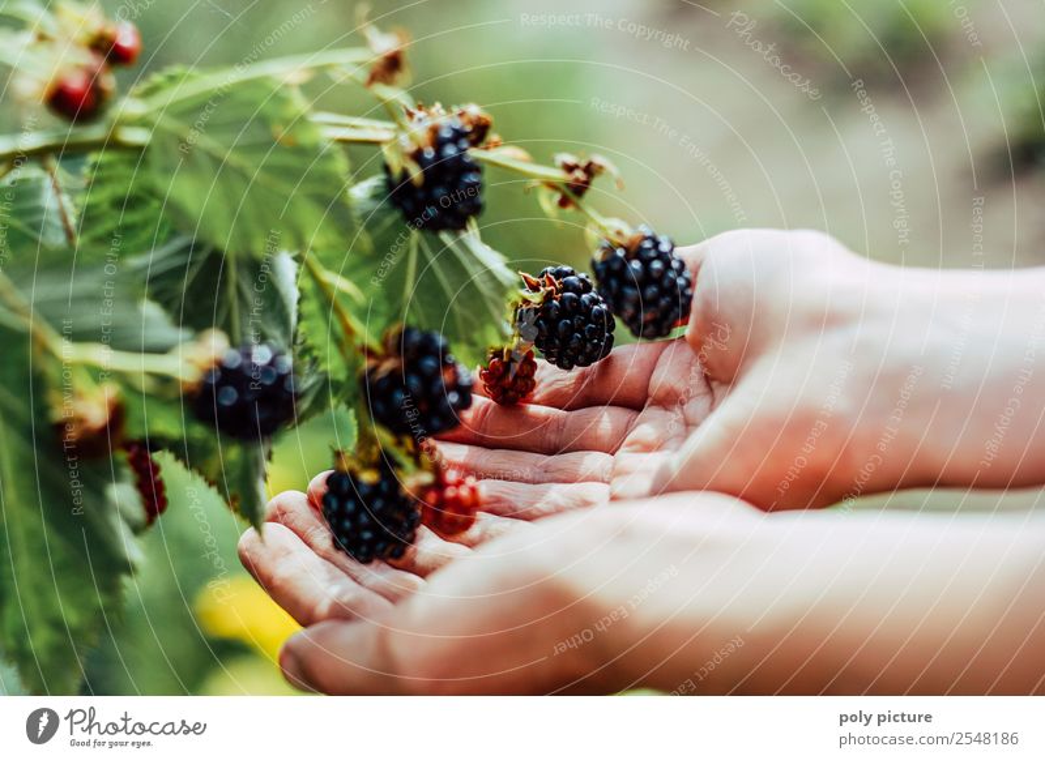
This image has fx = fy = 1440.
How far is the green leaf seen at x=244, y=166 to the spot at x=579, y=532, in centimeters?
12.1 cm.
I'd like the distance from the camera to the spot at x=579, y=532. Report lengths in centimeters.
34.1 cm.
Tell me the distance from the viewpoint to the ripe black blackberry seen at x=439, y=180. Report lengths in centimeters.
29.7 cm.
